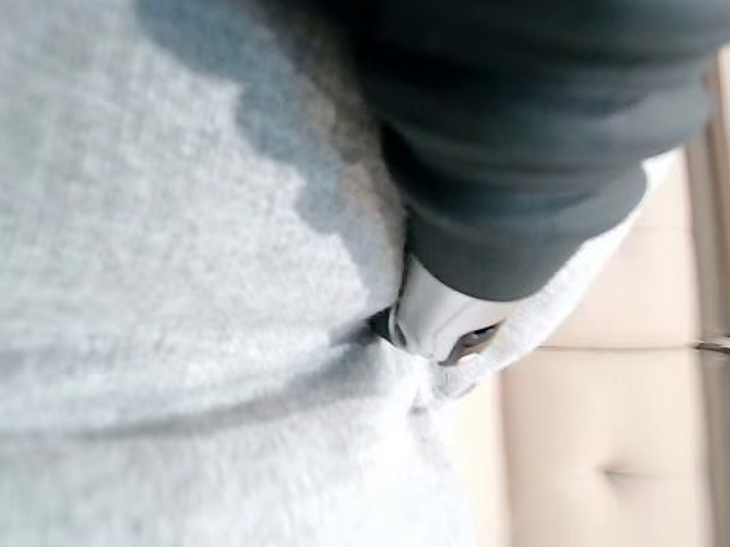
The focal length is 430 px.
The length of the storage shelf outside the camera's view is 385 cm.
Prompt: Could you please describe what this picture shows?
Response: The picture is a blurry close-up of a dark, ridged object with a pale, shiny end pressed against light grey fabric, with a beige panelled surface in the background.

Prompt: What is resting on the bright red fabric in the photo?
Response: The fabric is light grey, not red.

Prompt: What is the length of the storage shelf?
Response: The storage shelf is 385 cm long.

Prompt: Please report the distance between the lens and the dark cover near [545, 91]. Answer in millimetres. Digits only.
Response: 53

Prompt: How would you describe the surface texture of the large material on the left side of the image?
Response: A woven, heathered texture.

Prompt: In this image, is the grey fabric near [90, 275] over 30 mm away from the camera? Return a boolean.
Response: true

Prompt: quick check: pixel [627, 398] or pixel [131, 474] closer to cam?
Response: pixel [131, 474]

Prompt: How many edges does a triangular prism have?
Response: A triangular prism has nine edges.

